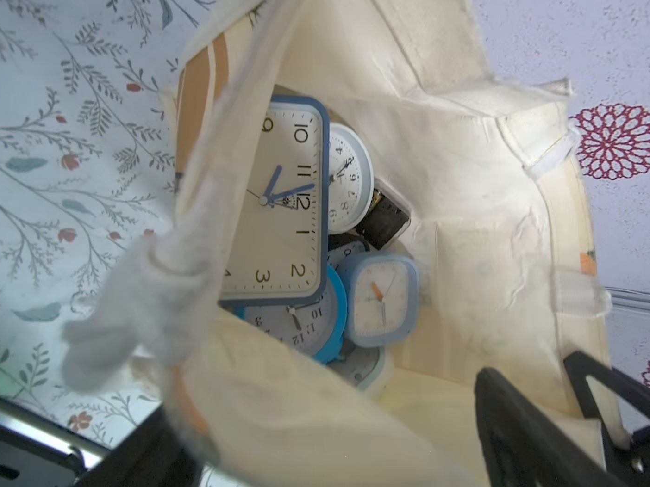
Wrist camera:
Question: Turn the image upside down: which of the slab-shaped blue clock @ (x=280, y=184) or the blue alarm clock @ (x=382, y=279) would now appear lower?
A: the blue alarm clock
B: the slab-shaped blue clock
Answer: B: the slab-shaped blue clock

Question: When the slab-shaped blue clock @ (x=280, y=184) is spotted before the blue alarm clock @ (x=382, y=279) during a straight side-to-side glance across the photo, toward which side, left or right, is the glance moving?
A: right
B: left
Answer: A: right

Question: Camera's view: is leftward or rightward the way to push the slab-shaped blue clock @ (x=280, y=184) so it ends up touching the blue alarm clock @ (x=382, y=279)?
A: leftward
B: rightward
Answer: B: rightward

